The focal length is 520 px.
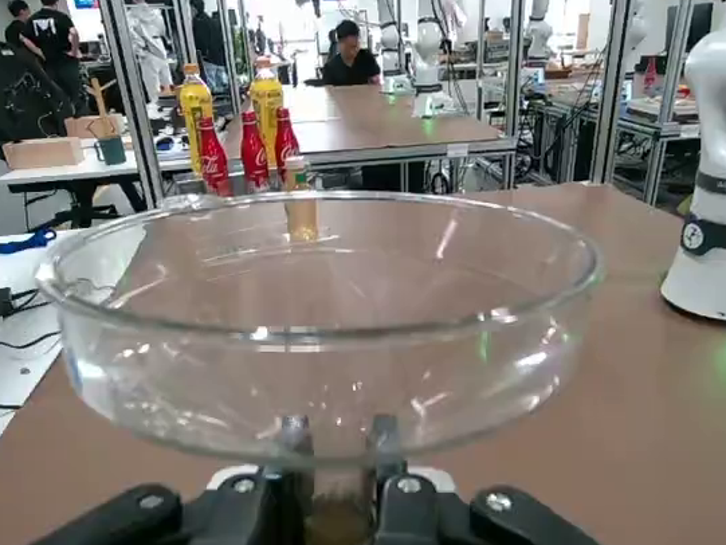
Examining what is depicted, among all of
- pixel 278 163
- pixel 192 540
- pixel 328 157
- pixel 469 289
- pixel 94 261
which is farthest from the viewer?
pixel 328 157

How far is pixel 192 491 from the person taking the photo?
52.9 cm

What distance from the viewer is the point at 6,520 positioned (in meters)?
0.510

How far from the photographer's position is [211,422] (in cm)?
9.5

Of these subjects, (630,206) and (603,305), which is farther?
(630,206)

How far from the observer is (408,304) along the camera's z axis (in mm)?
188

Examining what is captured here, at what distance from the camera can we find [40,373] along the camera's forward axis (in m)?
0.733

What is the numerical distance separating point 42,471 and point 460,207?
58.9cm

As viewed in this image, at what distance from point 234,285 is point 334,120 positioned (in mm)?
2488

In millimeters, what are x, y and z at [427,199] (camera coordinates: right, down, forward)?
(24, -28, 196)

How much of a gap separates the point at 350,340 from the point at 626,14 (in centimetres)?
186.2

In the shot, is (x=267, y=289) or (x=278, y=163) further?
(x=278, y=163)

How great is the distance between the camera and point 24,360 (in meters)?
0.768

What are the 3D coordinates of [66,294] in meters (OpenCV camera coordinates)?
(-0.058, 0.004, 0.102)

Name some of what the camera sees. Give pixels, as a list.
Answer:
- funnel [321, 320]

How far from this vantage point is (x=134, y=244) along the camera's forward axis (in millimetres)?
158

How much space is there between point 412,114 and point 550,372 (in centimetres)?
259.7

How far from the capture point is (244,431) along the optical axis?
0.310 ft
